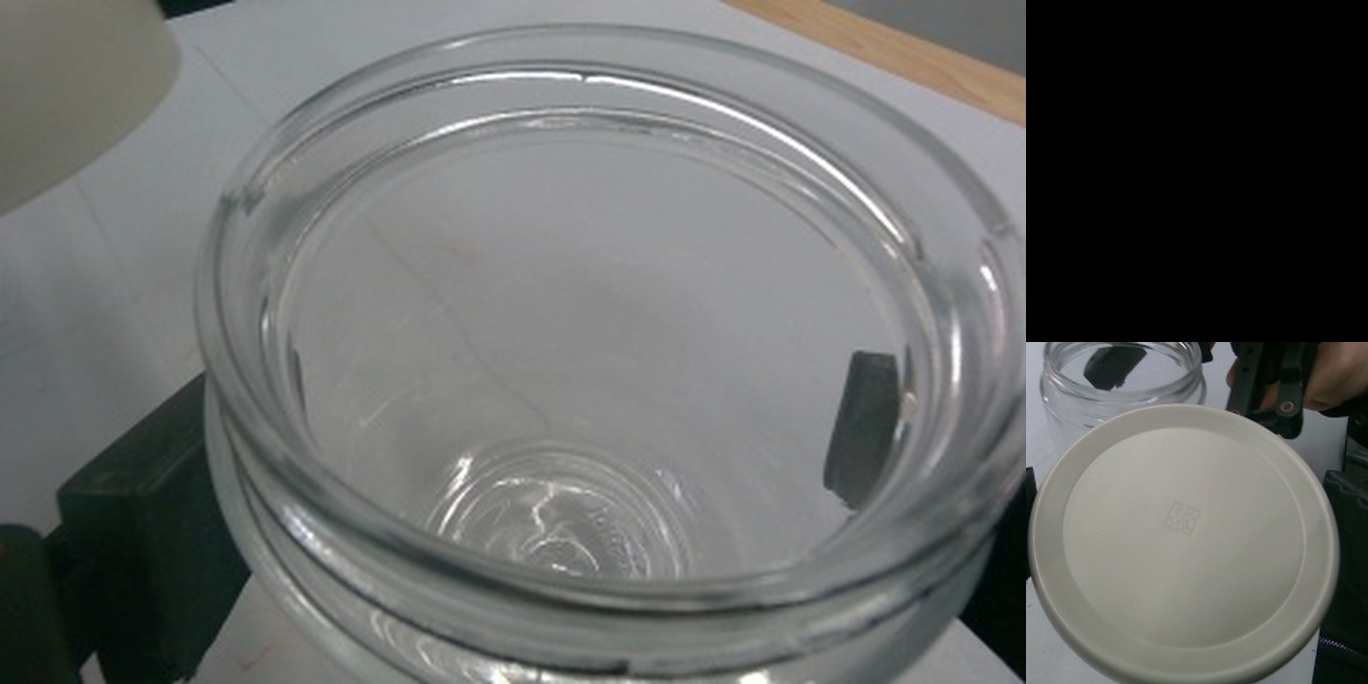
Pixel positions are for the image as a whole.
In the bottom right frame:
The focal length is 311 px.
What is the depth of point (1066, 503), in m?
0.084
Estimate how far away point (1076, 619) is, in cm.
7.1
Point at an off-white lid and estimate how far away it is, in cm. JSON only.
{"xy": [1180, 536], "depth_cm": 8.0}
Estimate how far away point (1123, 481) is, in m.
0.086
